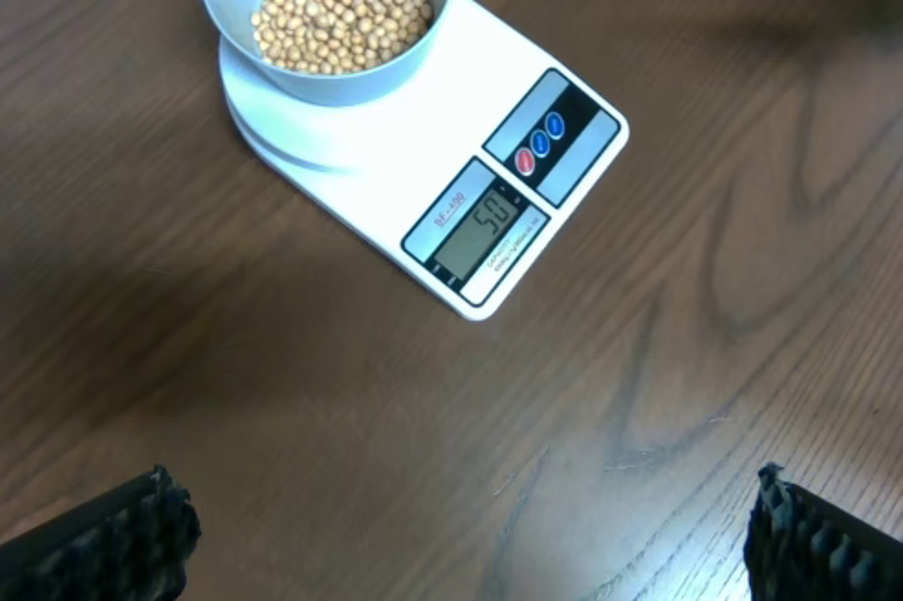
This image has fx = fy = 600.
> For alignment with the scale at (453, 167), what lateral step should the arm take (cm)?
1.2 cm left
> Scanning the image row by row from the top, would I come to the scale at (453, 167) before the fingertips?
yes
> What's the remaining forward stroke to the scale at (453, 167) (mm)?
259 mm
